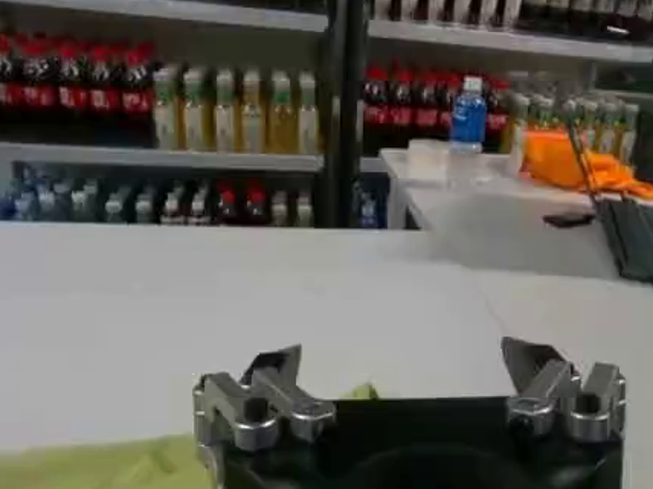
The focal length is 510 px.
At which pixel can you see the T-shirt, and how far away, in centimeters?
[54,480], 30.6 centimeters

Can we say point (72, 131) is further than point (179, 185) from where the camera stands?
No

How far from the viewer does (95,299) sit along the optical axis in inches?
20.20

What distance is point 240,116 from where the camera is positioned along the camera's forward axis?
137.5cm

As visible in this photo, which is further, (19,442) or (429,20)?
(429,20)

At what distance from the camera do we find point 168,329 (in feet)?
1.526

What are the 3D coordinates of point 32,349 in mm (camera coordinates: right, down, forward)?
(-231, 84, 433)

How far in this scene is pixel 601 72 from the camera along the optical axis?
1613 millimetres

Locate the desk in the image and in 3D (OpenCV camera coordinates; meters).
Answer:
(84, 326), at (-0.207, 0.071, 0.466)

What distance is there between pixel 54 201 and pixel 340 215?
737 millimetres

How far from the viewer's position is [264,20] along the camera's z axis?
1.294 metres

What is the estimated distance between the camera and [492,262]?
0.629 metres

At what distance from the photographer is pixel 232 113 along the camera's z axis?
53.74 inches

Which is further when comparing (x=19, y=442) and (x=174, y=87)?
(x=174, y=87)

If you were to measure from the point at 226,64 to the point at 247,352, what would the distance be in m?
1.353

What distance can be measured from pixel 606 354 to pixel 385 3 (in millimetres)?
1145

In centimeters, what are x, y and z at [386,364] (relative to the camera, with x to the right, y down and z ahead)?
(5.1, 10.0, 41.8)

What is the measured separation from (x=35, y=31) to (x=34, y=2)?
0.343 m

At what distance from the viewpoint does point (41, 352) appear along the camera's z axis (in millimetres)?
431
